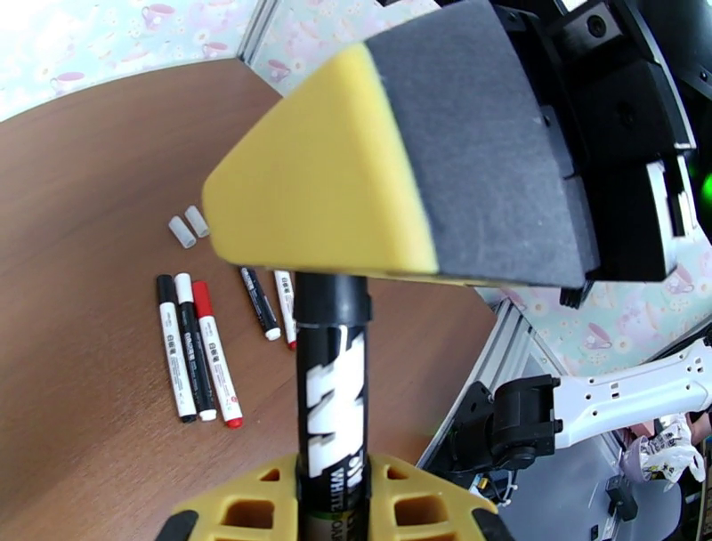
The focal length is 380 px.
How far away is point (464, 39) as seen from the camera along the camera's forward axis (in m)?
0.047

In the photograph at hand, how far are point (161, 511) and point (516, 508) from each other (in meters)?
0.435

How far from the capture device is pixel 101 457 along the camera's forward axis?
236 millimetres

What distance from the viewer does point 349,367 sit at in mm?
69

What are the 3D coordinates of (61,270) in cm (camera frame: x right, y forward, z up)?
(-27.6, 29.5, 1.2)

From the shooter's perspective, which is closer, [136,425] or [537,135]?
[537,135]

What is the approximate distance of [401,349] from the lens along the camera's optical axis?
0.447m

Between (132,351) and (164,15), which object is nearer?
(132,351)

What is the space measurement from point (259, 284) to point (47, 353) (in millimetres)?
234

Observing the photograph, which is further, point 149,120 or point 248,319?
point 149,120

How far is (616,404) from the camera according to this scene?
0.841 ft

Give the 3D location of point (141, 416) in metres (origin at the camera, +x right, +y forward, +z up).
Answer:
(-0.170, 0.274, -0.115)

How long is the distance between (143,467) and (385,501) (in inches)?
10.96

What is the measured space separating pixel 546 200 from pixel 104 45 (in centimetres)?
66.7

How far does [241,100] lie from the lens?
1.849 feet

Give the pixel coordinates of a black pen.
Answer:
(332, 399)

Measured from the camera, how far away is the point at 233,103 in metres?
0.551

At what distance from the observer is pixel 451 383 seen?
1.497 ft
